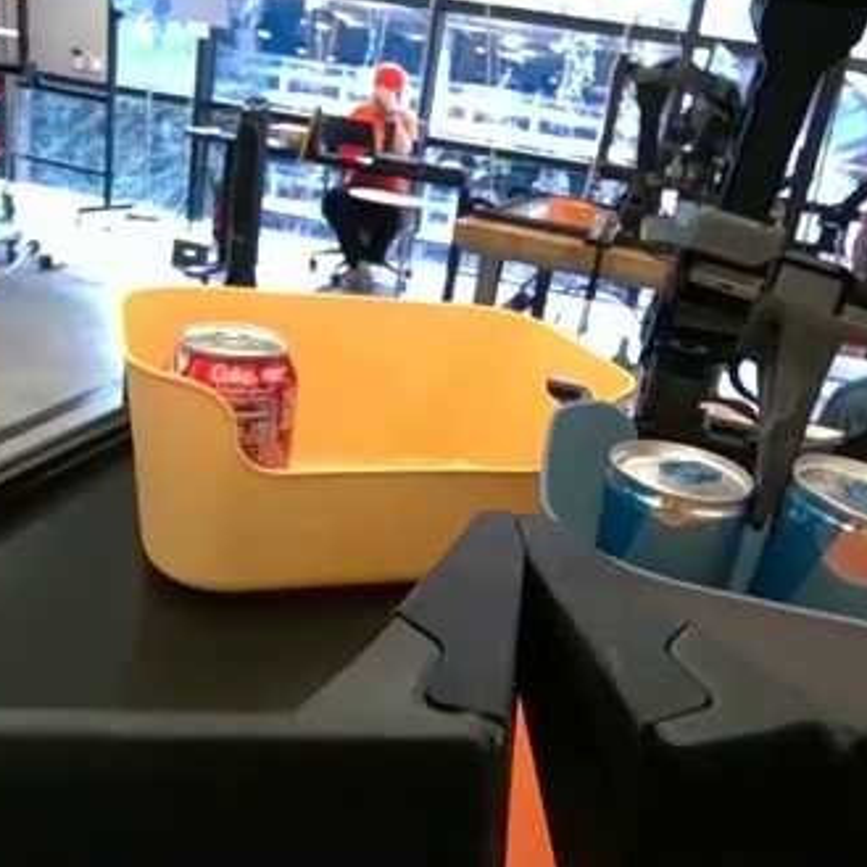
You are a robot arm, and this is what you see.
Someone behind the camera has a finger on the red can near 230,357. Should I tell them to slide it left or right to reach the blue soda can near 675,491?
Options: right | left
right
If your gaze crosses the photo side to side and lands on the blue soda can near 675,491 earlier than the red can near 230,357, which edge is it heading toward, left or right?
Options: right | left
left
